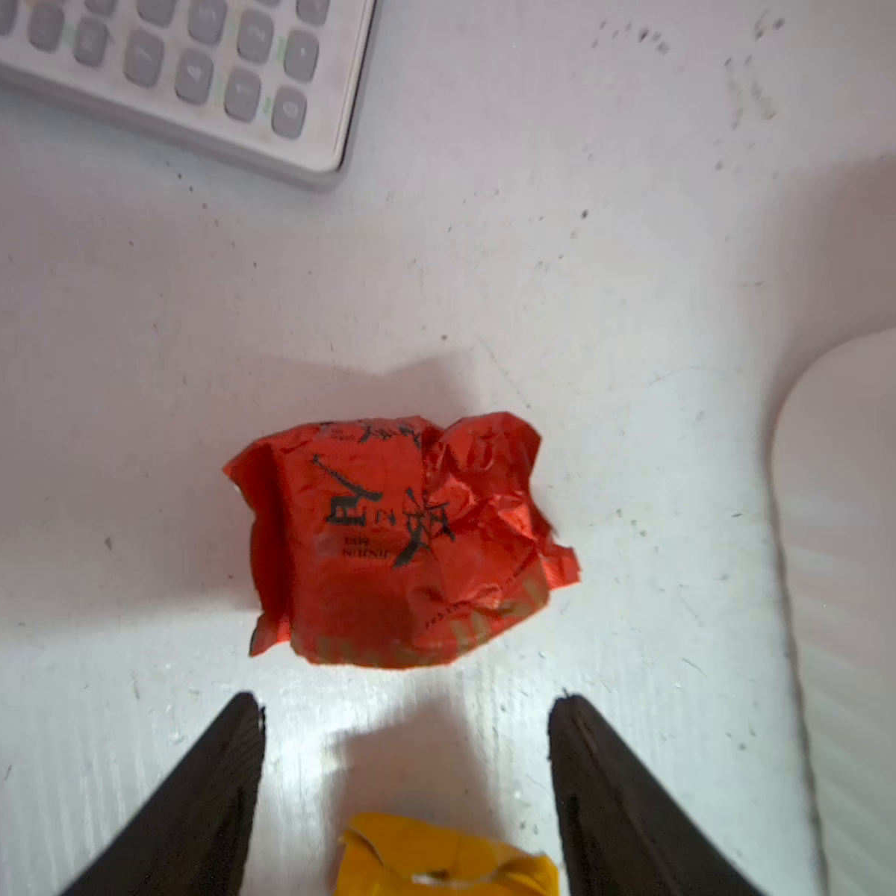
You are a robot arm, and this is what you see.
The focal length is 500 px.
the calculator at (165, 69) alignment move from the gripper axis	Left: 5.8 cm, then up: 10.9 cm.
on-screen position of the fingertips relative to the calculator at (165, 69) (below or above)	Below.
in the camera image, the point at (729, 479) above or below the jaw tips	Above.
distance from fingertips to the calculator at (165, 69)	14.8 cm.
